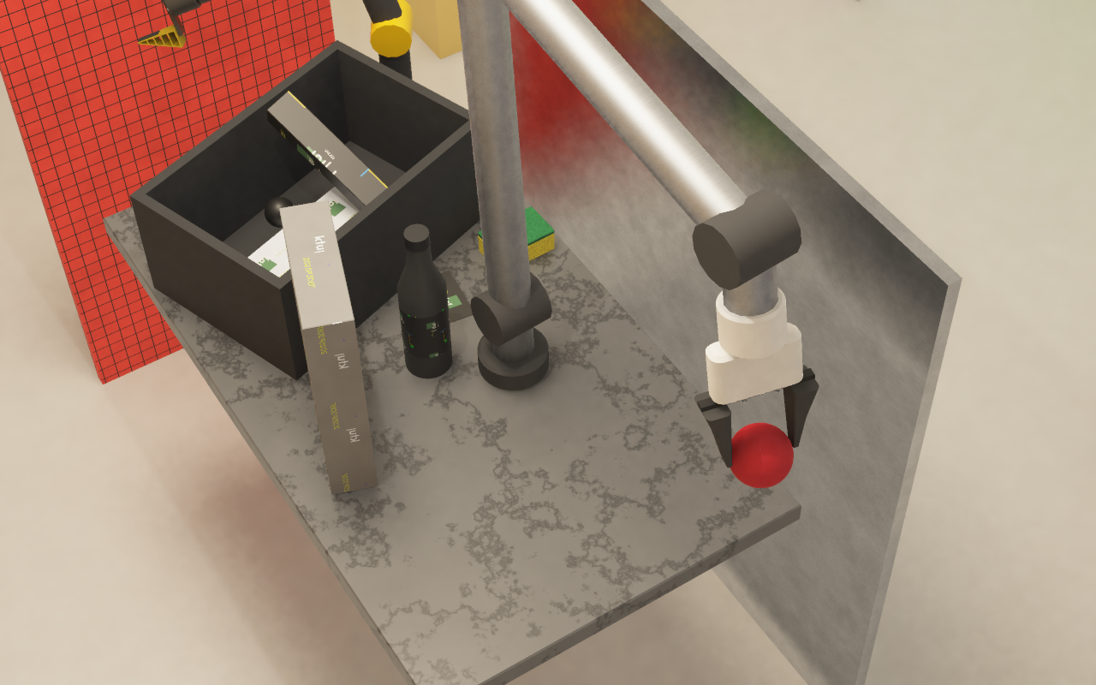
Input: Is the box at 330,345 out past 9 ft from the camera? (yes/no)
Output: No.
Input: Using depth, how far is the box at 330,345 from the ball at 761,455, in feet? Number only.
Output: 1.6
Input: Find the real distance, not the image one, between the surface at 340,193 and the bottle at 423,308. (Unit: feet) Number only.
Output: 0.9
